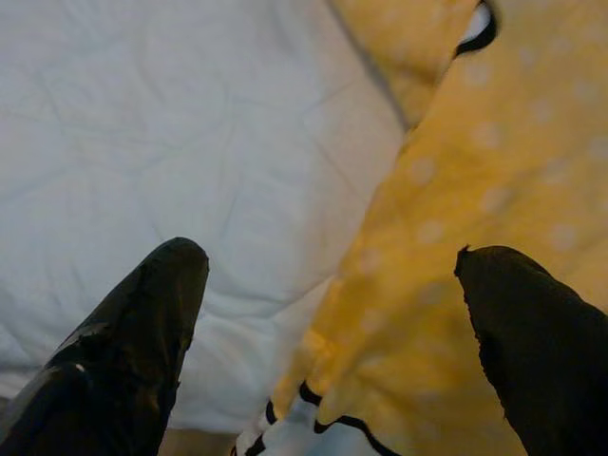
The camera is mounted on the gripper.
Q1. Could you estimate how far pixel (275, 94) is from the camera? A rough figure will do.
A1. Along the camera's viewing axis, pixel (275, 94) is 25 centimeters out.

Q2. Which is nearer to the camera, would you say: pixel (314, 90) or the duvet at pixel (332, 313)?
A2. Weighing pixel (314, 90) against the duvet at pixel (332, 313) for camera distance, the nearer is the duvet at pixel (332, 313).

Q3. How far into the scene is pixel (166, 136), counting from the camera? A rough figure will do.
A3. The camera is separated from pixel (166, 136) by 24 centimeters.

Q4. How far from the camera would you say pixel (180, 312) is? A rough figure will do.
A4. The distance between the lens and pixel (180, 312) is 8 centimeters.

